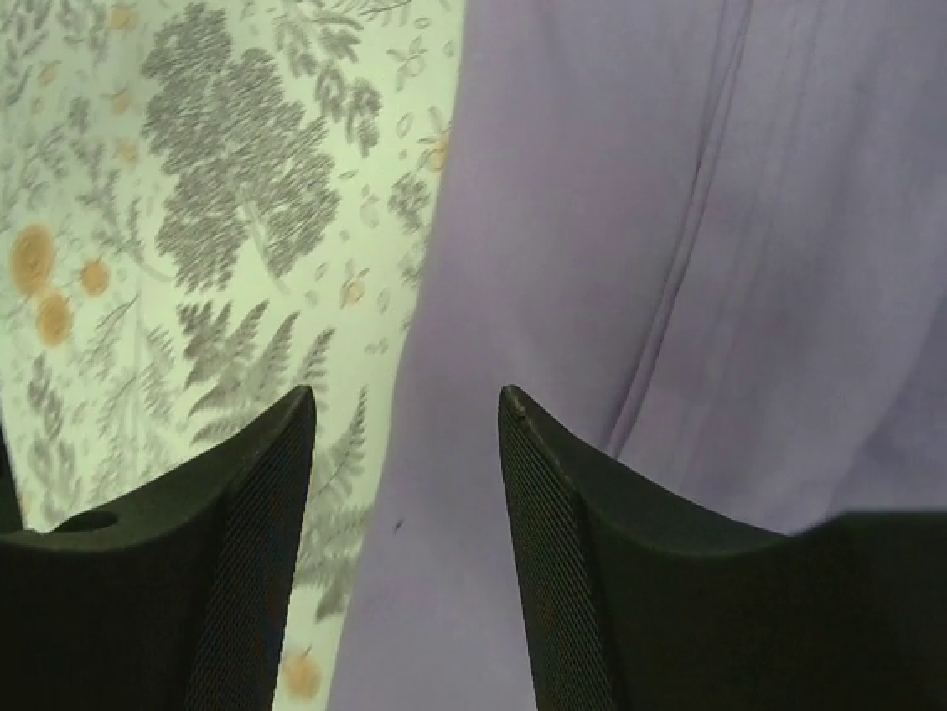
Determine if the end effector, advanced 16 cm along its pointing direction, would still be short of the lavender cloth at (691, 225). -> no
lateral offset of the lavender cloth from the gripper fingers? Answer in cm. Leave out the unit. Count right as positive. -> 8.8
